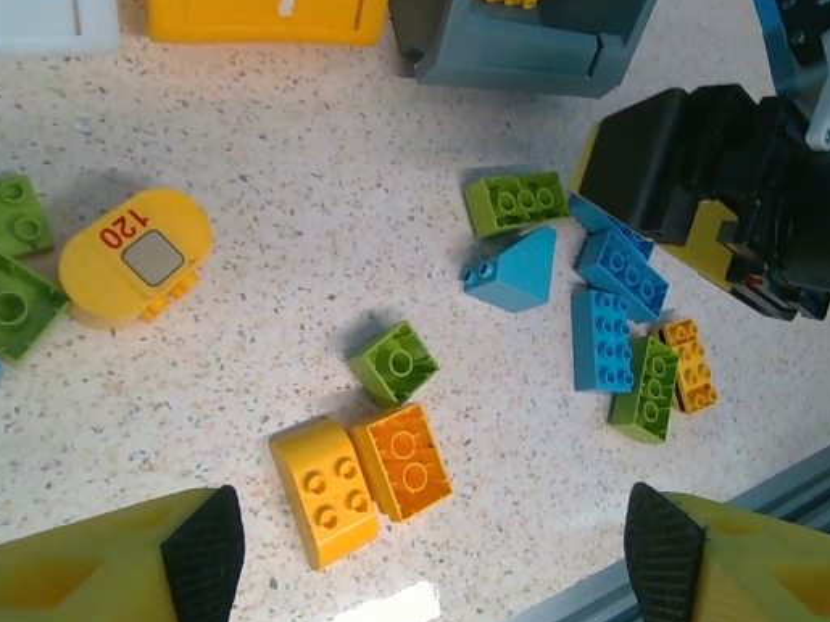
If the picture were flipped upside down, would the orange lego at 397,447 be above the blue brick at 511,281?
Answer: yes
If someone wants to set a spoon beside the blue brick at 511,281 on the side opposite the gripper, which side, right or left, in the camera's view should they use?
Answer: right
